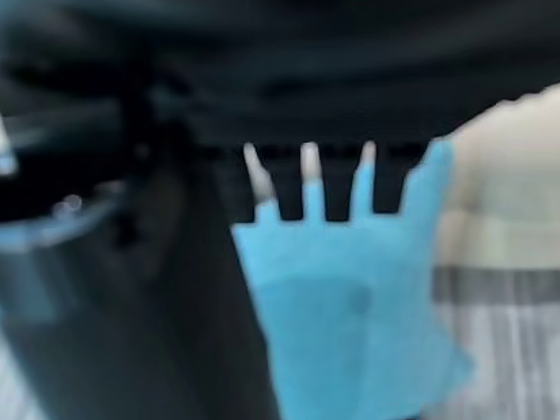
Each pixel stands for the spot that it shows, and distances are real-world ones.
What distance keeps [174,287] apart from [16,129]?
1.35 inches

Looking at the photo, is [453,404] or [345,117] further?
[453,404]

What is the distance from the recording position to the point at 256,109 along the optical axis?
0.07 m

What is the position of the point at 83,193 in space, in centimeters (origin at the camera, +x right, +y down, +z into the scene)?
(-3.1, -0.3, 7.1)

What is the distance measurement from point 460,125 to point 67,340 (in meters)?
0.07

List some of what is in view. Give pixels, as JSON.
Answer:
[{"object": "blue cushion", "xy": [360, 316]}]

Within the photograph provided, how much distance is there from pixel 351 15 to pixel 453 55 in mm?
15

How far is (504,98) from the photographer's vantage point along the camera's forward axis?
0.06 meters

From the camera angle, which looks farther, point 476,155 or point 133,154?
point 476,155

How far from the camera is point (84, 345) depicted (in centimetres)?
7.0

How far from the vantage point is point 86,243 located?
0.06 metres

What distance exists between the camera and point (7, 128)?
0.07 metres

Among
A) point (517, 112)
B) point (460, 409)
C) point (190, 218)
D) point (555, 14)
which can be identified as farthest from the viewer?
point (460, 409)

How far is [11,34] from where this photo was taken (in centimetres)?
6.0

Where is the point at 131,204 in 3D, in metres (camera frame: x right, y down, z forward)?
(-0.022, -0.001, 0.066)

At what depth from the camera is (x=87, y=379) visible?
0.07m

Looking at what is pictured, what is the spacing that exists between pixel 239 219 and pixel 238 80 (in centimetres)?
6.6

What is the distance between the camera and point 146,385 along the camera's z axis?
0.07 meters
